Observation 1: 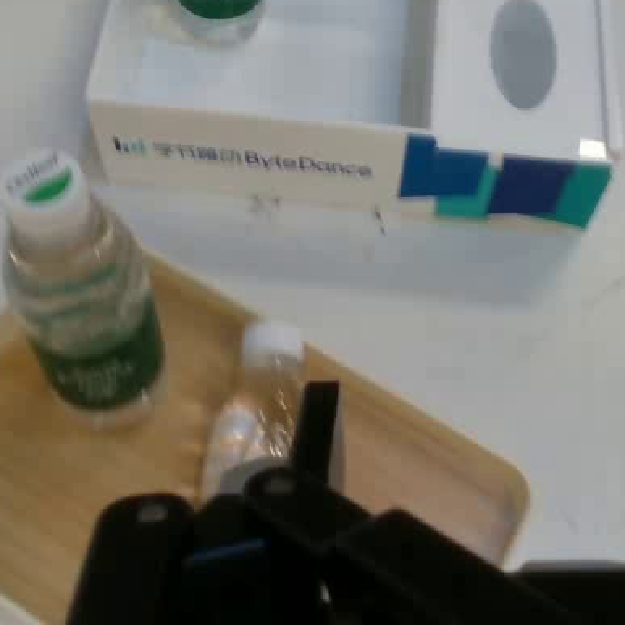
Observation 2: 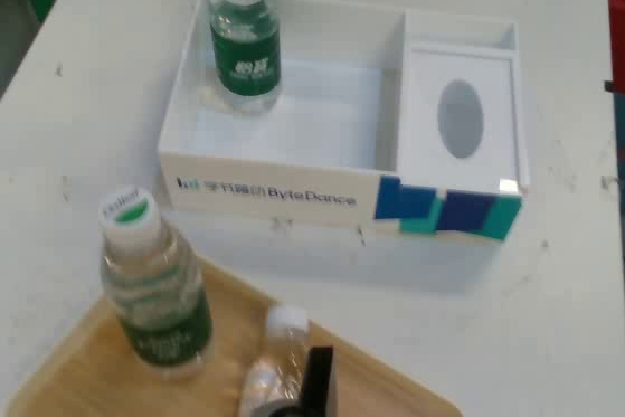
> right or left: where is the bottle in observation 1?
Left
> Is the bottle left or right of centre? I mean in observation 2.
Left
